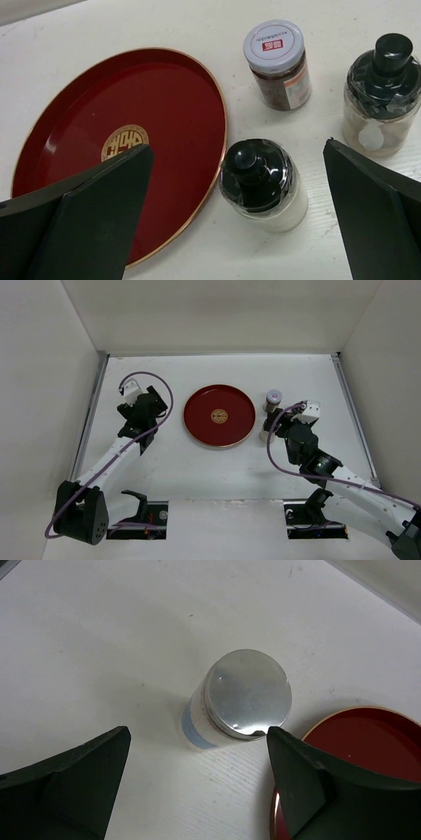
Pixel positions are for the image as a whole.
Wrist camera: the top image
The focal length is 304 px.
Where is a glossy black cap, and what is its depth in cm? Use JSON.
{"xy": [261, 183], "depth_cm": 21.4}
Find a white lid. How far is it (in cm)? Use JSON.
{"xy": [275, 65], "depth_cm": 29.2}
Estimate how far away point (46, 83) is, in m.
0.509
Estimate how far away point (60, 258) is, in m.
0.078
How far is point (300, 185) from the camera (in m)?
0.284
